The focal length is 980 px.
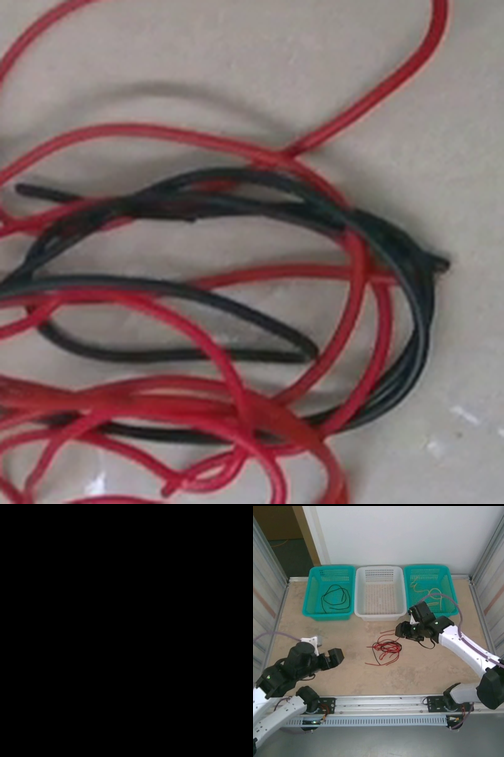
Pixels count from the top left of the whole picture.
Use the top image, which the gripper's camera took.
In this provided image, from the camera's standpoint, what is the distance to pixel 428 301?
225 millimetres

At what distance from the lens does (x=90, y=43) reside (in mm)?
249

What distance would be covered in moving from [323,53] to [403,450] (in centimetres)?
9.3

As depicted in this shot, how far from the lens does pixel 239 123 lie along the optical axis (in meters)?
0.24

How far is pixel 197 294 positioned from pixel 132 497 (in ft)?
0.20

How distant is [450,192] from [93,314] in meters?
0.10

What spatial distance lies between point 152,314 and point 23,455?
67mm

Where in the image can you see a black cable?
[301, 212]

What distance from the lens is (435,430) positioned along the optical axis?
0.23 meters

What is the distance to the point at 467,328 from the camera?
0.23 meters

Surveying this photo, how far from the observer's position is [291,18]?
233 millimetres

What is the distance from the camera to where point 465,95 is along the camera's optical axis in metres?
0.22

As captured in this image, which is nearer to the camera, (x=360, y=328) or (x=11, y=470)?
(x=360, y=328)

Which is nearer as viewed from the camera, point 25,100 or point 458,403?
point 458,403

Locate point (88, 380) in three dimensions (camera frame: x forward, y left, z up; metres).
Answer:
(0.259, 0.044, -0.034)

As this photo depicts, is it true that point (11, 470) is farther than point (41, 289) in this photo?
Yes

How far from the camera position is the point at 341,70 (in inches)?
9.09

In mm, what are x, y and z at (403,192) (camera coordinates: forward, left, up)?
(229, -33, 14)
